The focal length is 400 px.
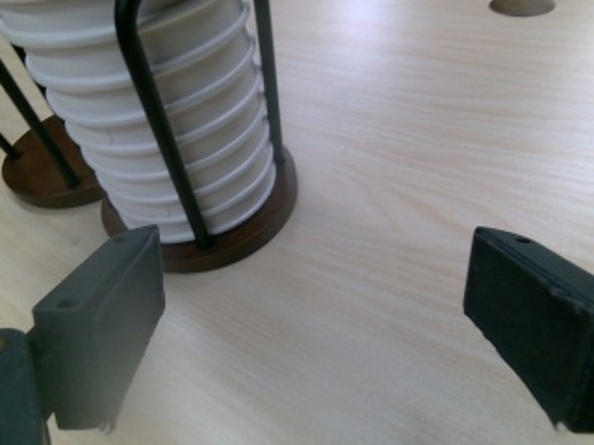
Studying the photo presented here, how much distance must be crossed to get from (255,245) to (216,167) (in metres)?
0.046

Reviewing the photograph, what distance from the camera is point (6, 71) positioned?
0.584ft

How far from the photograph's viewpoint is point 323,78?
0.983 ft

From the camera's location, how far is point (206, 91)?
0.461 feet

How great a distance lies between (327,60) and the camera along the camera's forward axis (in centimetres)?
31.8

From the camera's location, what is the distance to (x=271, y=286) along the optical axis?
0.181 meters

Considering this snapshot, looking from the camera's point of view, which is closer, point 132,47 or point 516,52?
point 132,47

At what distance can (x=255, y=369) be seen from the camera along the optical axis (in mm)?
156

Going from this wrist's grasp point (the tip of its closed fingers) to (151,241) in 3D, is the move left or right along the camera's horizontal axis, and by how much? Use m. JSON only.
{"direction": "left", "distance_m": 0.037}

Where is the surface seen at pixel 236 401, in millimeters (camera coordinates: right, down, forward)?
(-23, 67, 149)

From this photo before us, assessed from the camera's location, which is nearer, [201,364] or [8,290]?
[201,364]

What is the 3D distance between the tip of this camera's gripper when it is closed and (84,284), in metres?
0.059

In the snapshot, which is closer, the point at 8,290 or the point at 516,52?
the point at 8,290

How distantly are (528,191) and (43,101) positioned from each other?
0.361 m

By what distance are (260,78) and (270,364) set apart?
0.120 m

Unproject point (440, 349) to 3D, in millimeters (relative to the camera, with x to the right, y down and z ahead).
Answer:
(54, 48, 154)

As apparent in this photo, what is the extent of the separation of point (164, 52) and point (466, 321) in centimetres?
14.6

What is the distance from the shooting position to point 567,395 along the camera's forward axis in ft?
0.234

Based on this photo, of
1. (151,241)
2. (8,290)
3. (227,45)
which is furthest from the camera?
(8,290)

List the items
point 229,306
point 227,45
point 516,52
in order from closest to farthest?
1. point 227,45
2. point 229,306
3. point 516,52

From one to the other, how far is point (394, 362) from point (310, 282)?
48 mm

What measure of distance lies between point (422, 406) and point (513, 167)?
0.452 feet

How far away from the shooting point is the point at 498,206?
0.199m

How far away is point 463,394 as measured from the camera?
0.143 m

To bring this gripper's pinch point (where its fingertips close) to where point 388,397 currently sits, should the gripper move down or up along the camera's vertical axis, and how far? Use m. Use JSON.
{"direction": "down", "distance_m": 0.056}

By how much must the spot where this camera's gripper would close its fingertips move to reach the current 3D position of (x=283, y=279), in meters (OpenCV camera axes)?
(-0.010, 0.019, 0.071)

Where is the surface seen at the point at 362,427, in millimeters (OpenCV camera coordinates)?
(22, 70, 139)
